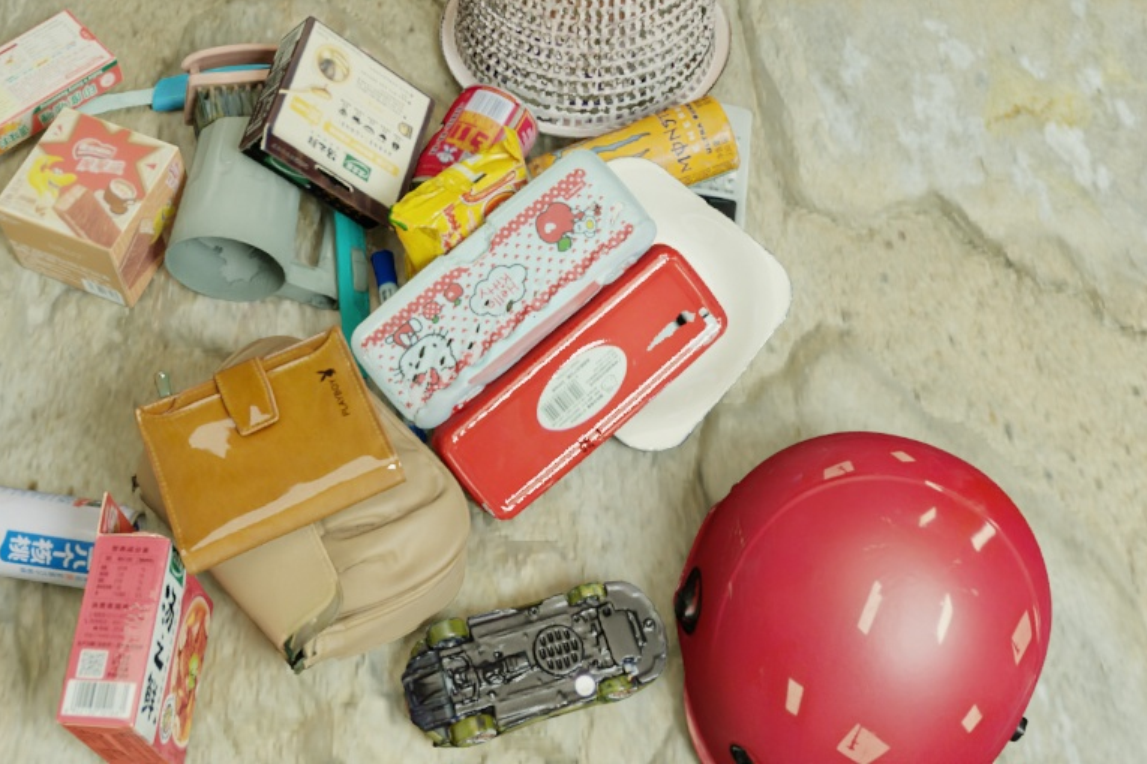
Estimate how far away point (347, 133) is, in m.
0.913
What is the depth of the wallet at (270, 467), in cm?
78.7
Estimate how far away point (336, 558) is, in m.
0.780
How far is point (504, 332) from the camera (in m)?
0.835
